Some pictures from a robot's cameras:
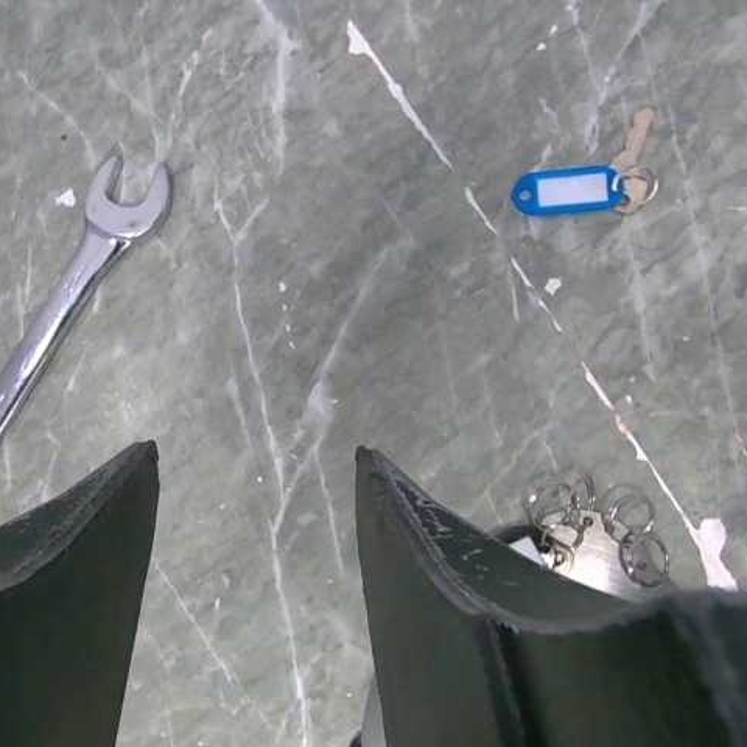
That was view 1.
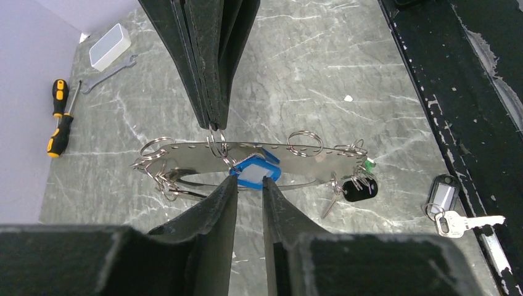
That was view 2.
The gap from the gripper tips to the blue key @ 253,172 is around 15mm.
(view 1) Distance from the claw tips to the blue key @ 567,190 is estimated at 236mm.
